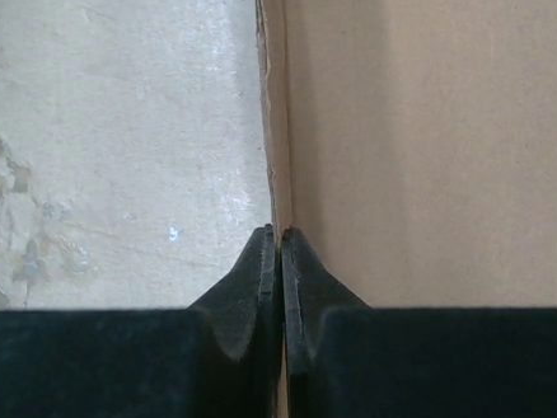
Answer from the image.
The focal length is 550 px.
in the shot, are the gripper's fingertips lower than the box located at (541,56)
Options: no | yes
yes
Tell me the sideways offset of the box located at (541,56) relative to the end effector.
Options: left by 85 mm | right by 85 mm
right by 85 mm
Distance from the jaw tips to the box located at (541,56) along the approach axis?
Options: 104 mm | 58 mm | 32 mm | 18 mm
58 mm
